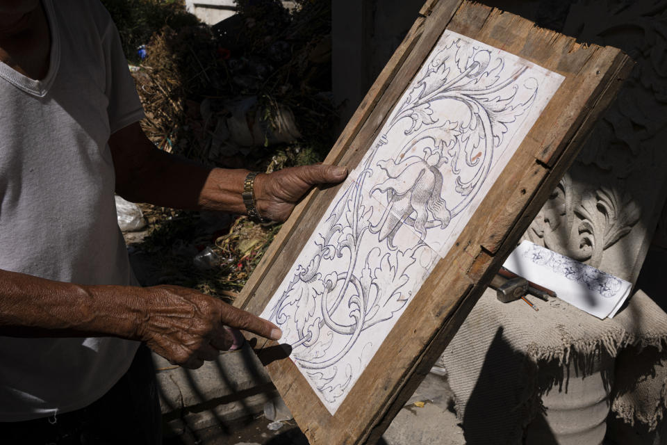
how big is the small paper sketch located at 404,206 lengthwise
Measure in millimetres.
425 mm
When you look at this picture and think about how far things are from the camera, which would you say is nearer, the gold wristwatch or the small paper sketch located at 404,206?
The small paper sketch
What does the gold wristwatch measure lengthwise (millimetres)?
66 mm
